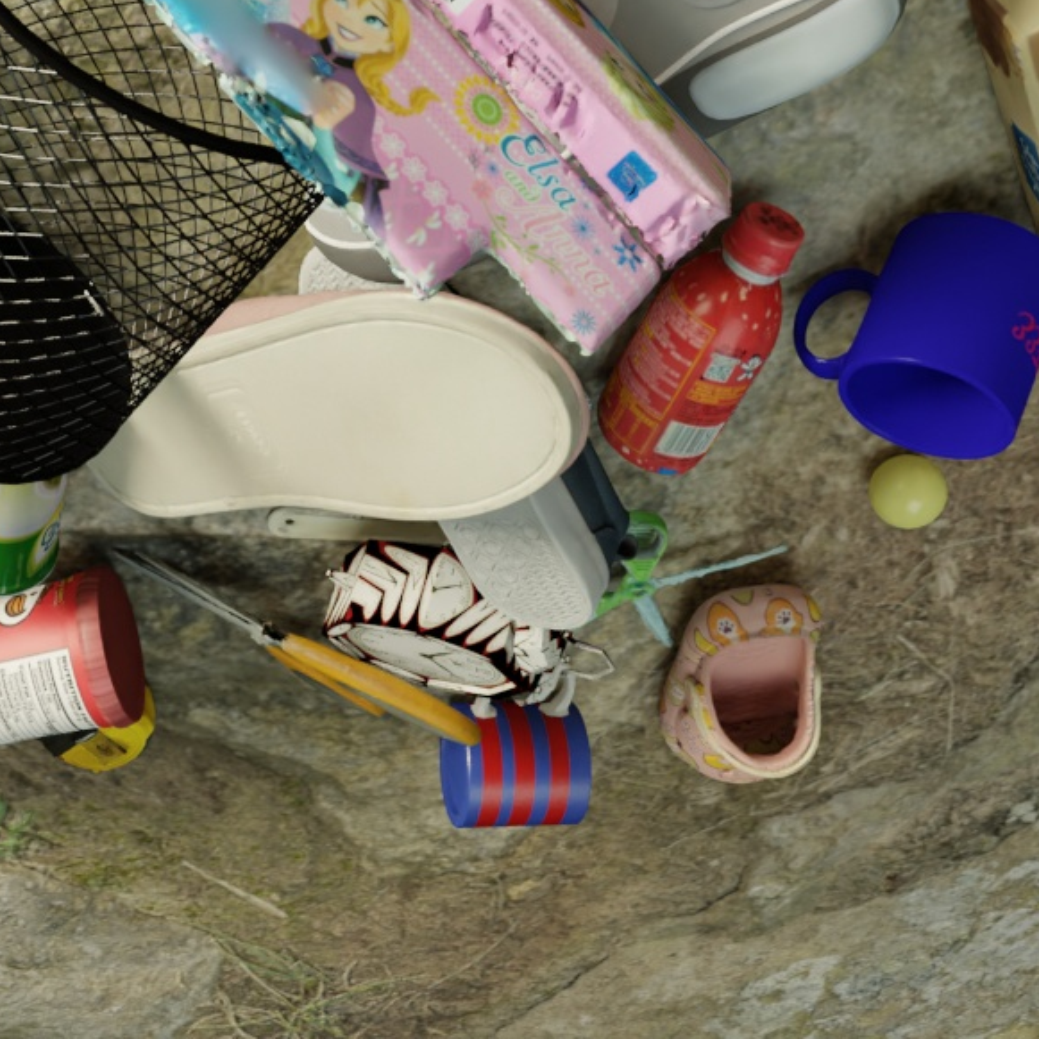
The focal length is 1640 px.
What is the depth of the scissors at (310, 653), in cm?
89.5
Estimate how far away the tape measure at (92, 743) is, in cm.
96.3
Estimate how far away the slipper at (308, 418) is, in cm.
72.9
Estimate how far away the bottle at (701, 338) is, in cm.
77.2
